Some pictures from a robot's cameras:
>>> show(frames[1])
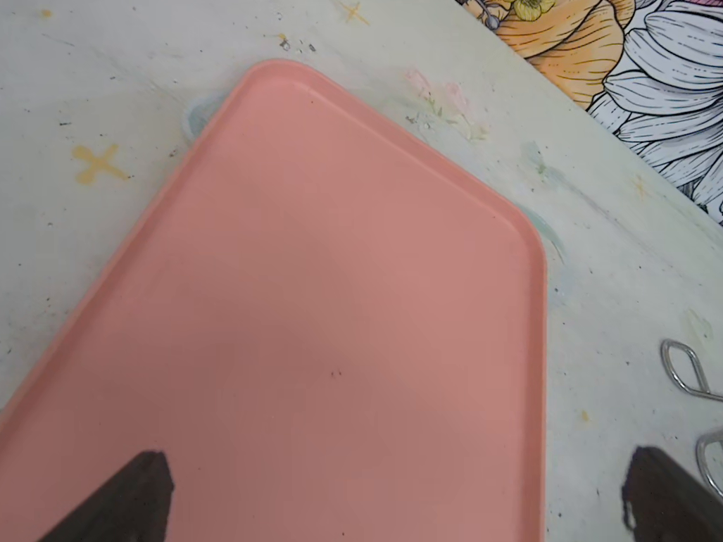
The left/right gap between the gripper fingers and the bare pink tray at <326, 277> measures 4.1cm left.
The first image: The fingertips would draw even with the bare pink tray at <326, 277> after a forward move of 14.5cm.
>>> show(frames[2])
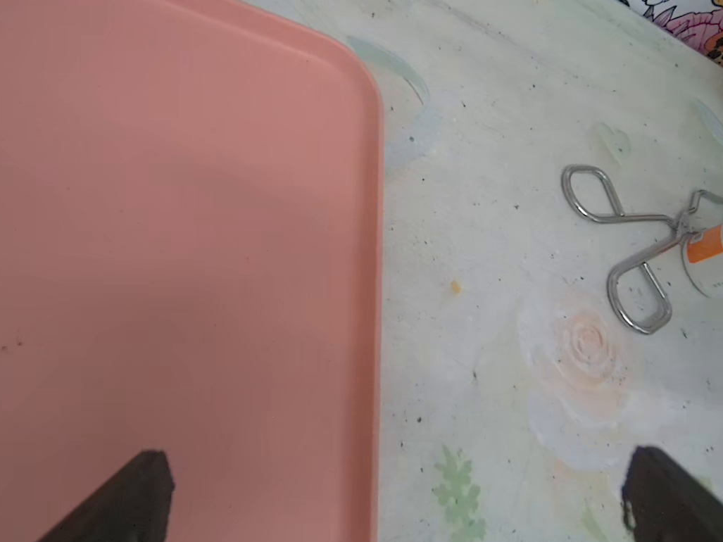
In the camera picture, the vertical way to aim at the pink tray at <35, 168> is up.
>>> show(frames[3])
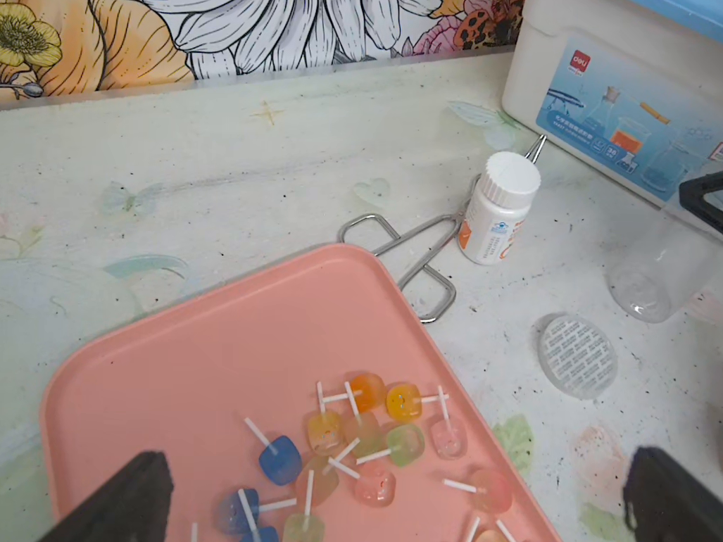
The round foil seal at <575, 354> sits 35.3cm from the camera.
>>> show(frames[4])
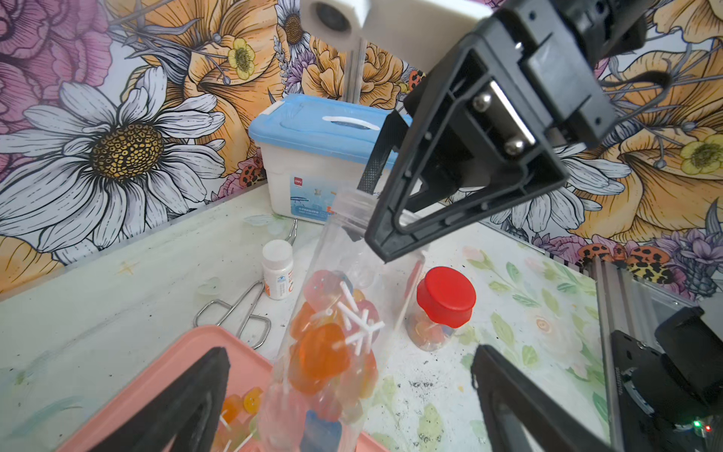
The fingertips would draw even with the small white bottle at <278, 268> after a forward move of 23.0cm.
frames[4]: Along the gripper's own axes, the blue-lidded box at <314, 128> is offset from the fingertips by 7.3cm left, 1.7cm up and 42.0cm forward.
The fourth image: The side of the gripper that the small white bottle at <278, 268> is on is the left.
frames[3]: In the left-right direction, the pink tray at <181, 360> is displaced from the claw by 14.5cm left.
